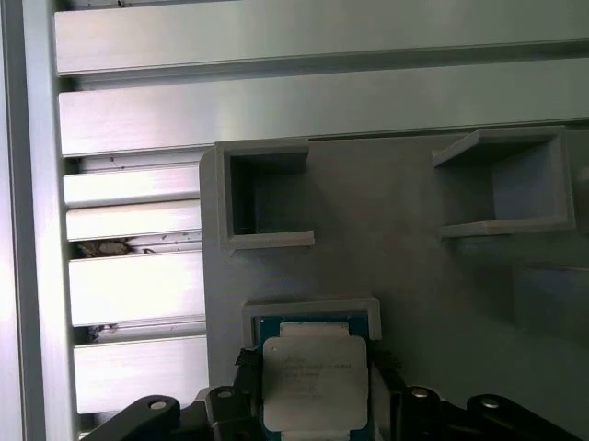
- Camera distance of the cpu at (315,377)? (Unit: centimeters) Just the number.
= 14.2
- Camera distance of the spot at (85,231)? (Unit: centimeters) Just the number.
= 17.0
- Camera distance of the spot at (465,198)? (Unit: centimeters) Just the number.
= 16.8
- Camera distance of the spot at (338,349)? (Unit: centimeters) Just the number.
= 14.3
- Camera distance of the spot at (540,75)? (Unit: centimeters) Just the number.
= 17.8
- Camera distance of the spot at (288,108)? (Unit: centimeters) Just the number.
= 17.4
